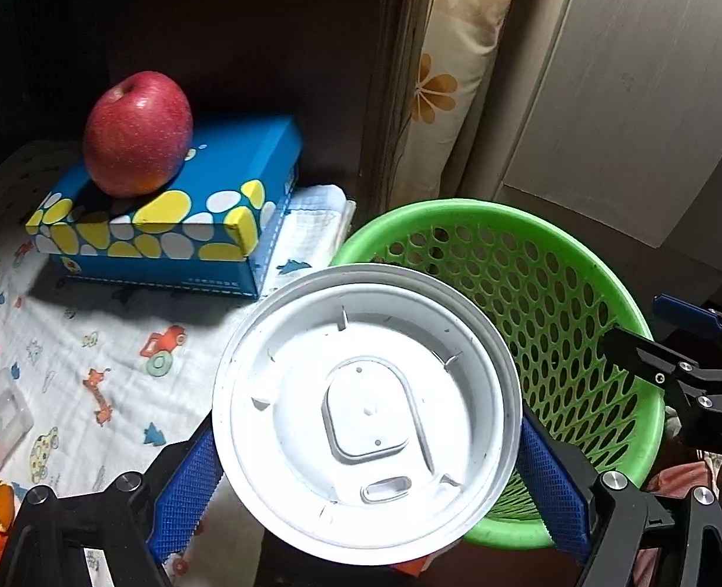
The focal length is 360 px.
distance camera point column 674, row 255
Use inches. Approximately 21.5 inches.
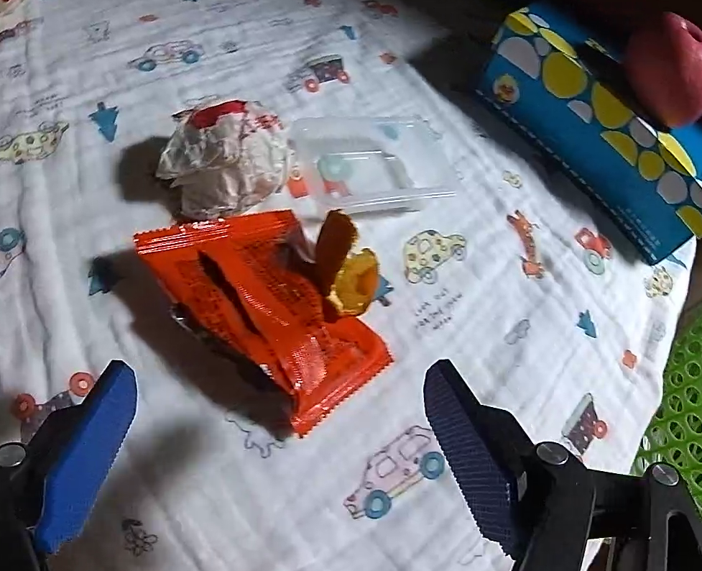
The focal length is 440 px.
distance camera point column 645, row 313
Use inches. Approximately 10.9 inches.
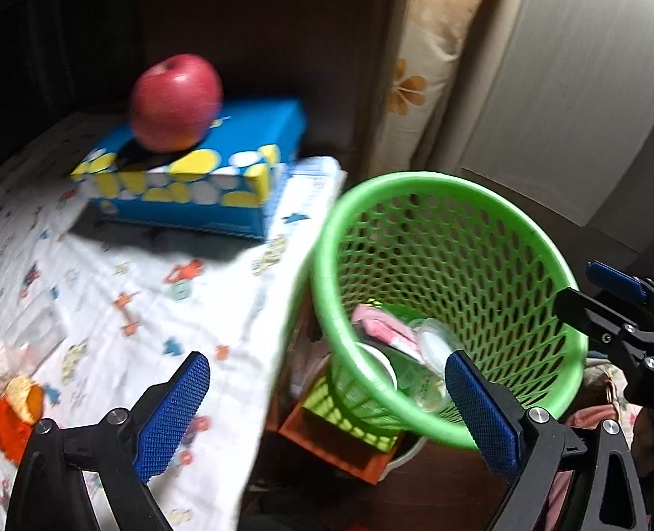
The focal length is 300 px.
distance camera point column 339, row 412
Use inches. Approximately 14.5 inches.
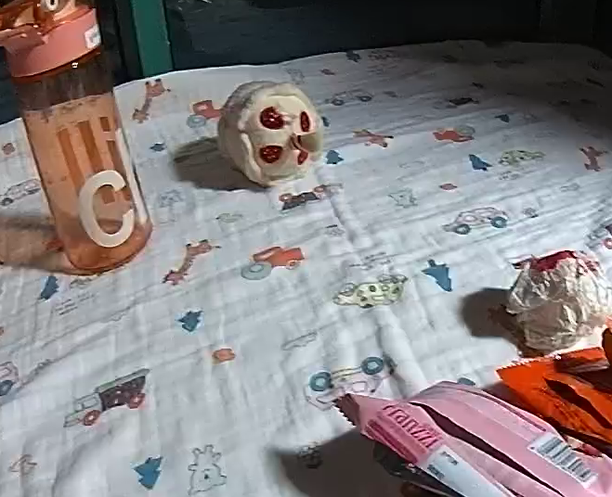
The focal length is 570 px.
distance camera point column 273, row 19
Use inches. Approximately 25.4 inches.
